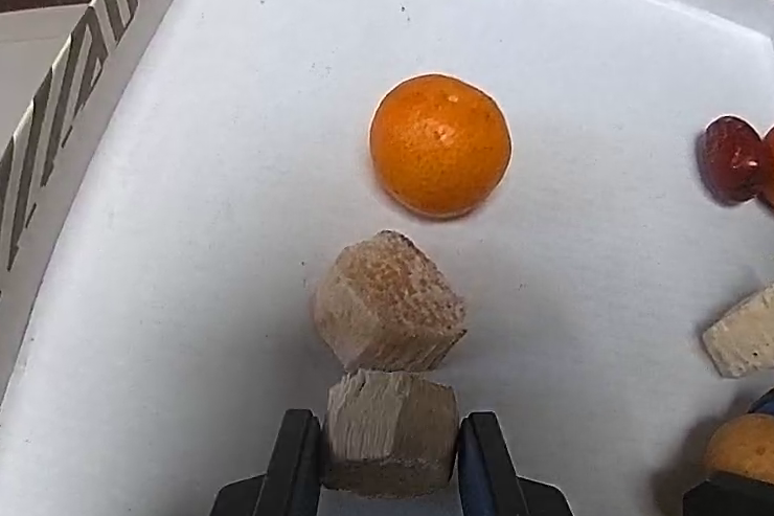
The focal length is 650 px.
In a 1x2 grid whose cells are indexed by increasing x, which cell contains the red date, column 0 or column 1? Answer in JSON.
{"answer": "column 1"}
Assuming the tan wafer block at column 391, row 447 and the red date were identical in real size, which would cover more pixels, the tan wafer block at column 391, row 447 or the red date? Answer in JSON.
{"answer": "the tan wafer block"}
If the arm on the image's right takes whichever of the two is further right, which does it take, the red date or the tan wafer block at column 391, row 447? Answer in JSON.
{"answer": "the red date"}
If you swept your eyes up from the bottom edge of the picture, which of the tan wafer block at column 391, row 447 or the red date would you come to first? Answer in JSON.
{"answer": "the tan wafer block"}
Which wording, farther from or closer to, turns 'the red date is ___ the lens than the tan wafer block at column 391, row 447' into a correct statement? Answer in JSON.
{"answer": "farther from"}
